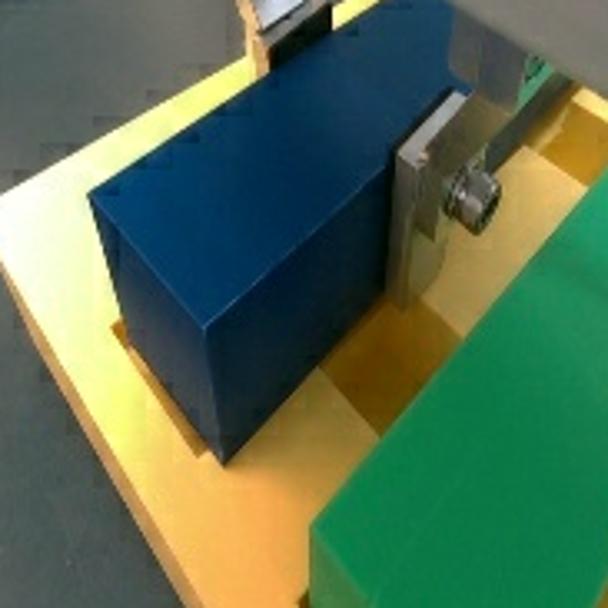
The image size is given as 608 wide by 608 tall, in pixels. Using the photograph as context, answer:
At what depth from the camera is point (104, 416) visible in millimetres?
122

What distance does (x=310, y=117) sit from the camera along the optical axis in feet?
0.39

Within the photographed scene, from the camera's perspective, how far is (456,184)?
11.3cm

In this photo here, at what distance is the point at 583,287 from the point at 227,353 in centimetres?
7.3

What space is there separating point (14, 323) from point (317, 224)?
157 mm

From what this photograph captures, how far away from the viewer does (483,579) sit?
0.07 metres

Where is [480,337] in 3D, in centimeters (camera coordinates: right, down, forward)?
(3.4, 0.5, 9.9)

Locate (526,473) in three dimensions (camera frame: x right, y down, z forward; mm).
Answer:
(37, 21, 84)

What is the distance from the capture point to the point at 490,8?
0.201 feet

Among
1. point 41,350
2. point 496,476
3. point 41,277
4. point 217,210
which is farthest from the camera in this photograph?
point 41,350

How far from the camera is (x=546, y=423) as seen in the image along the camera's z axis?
8.9 centimetres

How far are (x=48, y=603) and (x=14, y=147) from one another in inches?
7.15

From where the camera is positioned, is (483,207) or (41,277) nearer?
(483,207)

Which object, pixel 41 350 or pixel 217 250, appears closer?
pixel 217 250

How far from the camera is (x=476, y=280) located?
5.69 inches

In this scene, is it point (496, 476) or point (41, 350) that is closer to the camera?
point (496, 476)

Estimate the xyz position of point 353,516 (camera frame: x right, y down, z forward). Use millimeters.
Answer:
(8, 25, 81)

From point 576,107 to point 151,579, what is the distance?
0.19 m

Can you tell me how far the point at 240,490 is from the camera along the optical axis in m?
0.11

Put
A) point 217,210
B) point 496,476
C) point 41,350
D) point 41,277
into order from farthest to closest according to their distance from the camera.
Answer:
point 41,350 → point 41,277 → point 217,210 → point 496,476

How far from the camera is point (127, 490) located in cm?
13.1

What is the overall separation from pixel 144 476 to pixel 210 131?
0.194ft

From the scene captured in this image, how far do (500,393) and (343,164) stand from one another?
4.7 cm
